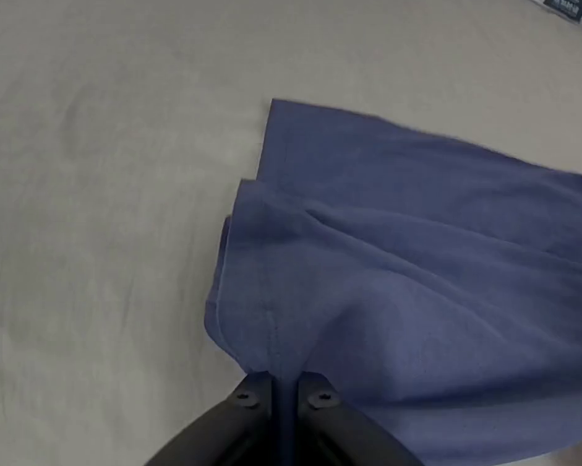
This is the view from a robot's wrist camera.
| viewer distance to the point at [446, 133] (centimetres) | 32.3 |
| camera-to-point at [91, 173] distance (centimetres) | 25.2 |
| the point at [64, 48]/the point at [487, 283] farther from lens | point at [64, 48] |
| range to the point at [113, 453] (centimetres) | 16.0 |
